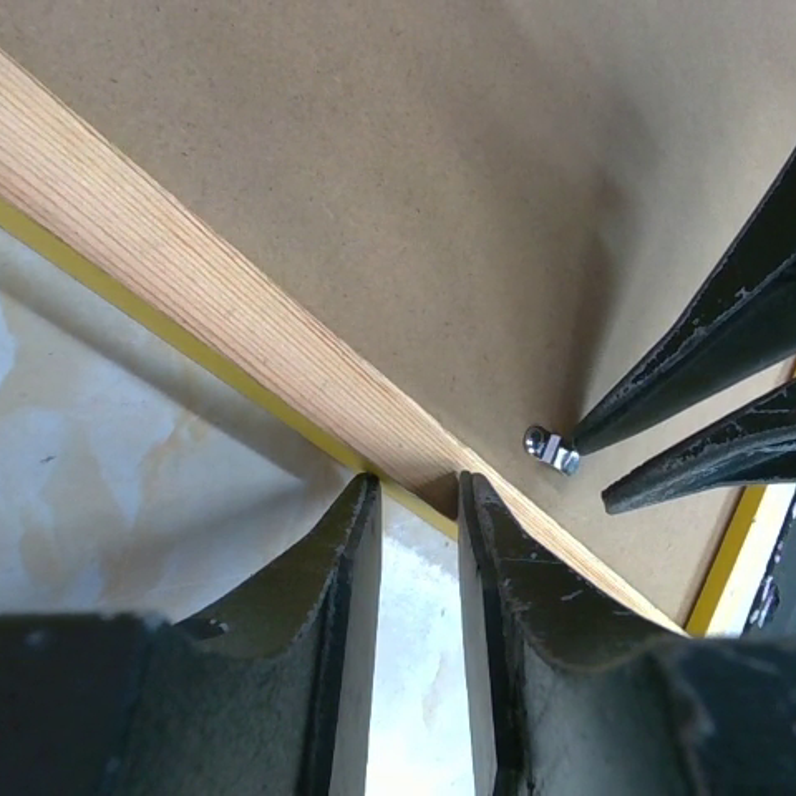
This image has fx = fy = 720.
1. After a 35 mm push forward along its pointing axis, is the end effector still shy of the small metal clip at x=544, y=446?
No.
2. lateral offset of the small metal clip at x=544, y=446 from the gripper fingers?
Right 0.031 m.
